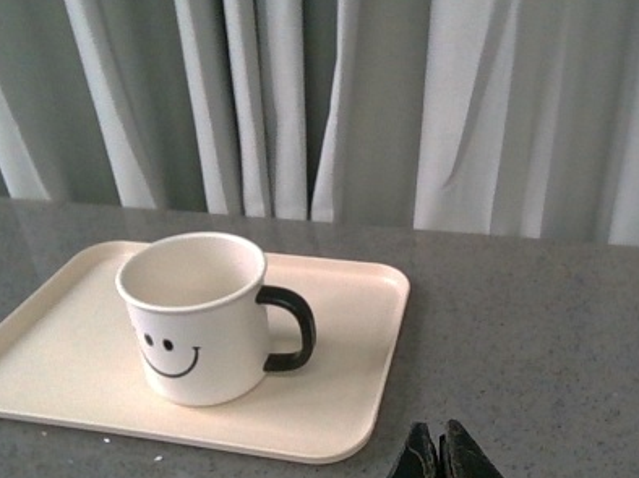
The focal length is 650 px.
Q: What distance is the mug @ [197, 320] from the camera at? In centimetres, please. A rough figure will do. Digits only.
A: 39
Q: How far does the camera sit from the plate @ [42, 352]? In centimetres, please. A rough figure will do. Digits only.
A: 49
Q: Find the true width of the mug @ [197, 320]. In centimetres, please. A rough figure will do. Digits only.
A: 10
